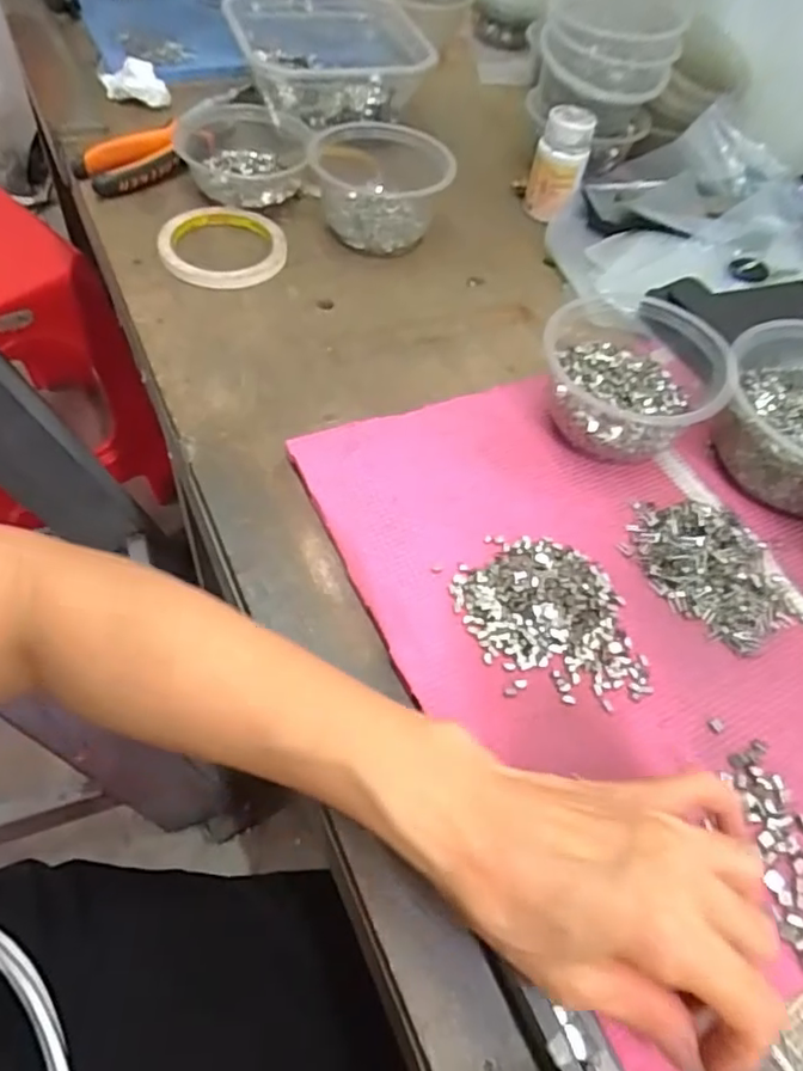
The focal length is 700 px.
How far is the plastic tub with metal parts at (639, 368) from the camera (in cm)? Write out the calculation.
Edges: (547, 378), (736, 378)
Actual size ≈ 12.4 cm
Size in pixels = 736 - 547 = 189 px
Distance = focal length · actual size / size in pixels = 700 · 12.4 / 189 = 45.9 cm
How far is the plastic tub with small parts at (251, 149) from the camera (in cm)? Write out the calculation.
Edges: (174, 136), (312, 136)
Actual size ≈ 12.1 cm
Size in pixels = 312 - 174 = 138 px
Distance = focal length · actual size / size in pixels = 700 · 12.1 / 138 = 61.4 cm
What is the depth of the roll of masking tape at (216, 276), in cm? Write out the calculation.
Edges: (157, 248), (288, 248)
Actual size ≈ 10.4 cm
Size in pixels = 288 - 157 = 131 px
Distance = focal length · actual size / size in pixels = 700 · 10.4 / 131 = 55.6 cm
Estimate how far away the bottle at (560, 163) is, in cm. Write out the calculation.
Edges: (577, 106), (540, 222)
Actual size ≈ 10.7 cm
Size in pixels = √((577 - 540)² + (222 - 106)²) = 122 px
Distance = focal length · actual size / size in pixels = 700 · 10.7 / 122 = 61.4 cm
